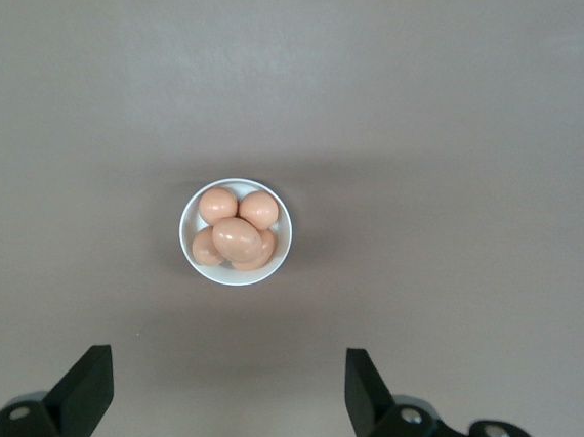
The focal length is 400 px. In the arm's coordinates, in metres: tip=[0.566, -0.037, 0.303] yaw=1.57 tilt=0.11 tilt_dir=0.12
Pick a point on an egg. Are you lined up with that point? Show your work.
Egg: pixel (237, 238)
Where the gripper would land: (242, 214)
Gap right in the picture ≈ -0.005 m
Gap up in the picture ≈ -0.019 m
Picture right, in the arm's axes = (cos(yaw), sin(yaw)) = (cos(1.57), sin(1.57)) = (0.001, 1.000)
Picture up, in the arm's axes = (-sin(yaw), cos(yaw)) = (-1.000, 0.001)
Move = gap right × picture right + gap up × picture up = -0.005 × (0.001, 1.000) + (-0.019) × (-1.000, 0.001) = (0.019, -0.005) m
Target = tip + move = (0.566, -0.037) + (0.019, -0.005) = (0.585, -0.042) m
Length of the move = √(0.019² + (-0.005)²) = 0.01965 m
Lined up (within 0.02 m)? 0.01965 < 0.02, so yes
